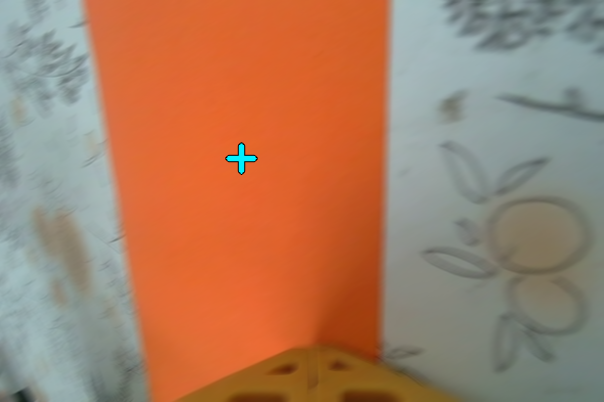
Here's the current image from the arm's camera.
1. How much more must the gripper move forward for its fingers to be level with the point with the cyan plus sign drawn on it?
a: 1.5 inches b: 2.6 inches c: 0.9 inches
c
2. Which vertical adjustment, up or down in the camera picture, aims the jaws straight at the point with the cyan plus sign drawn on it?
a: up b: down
a
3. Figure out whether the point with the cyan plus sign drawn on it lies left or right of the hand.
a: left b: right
a
